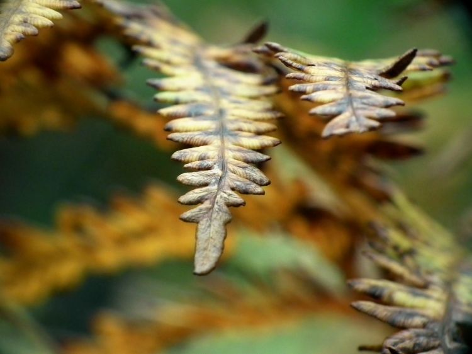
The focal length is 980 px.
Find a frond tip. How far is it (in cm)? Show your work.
Pixel: (219, 146)
Edges: (209, 271), (221, 65)
Apparent size = sqrt((221 - 209)**2 + (271 - 65)**2) = 206 px
True size ~ 4.7 cm
Distance = focal length * true size / apparent size = 980 * 4.7 / 206 = 22.4 cm
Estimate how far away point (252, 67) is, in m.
0.28
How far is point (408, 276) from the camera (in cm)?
24.7
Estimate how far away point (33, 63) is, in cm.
30.4
